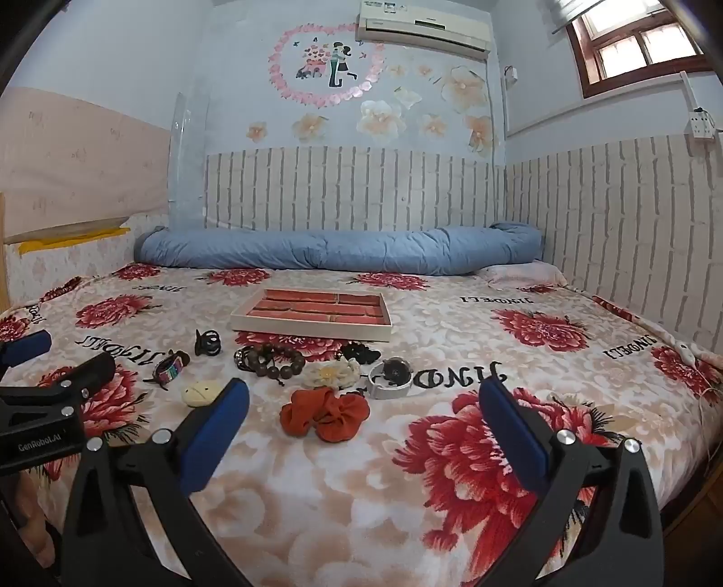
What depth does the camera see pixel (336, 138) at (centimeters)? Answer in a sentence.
The range from the camera to pixel (336, 138) is 138 cm.
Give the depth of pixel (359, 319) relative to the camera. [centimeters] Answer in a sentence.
The camera depth at pixel (359, 319) is 64 cm.
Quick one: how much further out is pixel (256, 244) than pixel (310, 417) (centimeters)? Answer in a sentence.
The depth of pixel (256, 244) exceeds that of pixel (310, 417) by 87 cm.
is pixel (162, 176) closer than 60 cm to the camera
No
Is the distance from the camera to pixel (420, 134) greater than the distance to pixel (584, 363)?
Yes
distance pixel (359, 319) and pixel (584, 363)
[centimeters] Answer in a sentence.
The distance from pixel (359, 319) to pixel (584, 363) is 51 cm.
